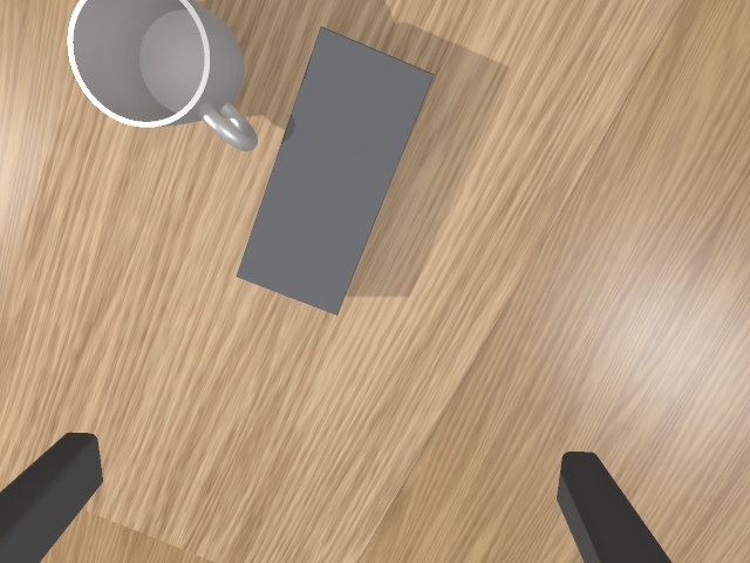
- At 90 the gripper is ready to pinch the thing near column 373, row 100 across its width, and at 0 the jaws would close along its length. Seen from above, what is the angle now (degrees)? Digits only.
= 70
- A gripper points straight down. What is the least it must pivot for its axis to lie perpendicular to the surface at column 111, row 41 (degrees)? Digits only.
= 88
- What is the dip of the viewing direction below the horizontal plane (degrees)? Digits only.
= 73
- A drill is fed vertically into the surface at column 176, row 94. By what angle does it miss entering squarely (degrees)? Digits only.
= 0
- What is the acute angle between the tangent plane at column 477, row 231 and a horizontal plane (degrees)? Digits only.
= 0
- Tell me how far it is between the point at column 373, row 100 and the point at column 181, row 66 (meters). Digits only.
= 0.142
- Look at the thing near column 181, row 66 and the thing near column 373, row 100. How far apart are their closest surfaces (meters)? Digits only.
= 0.014
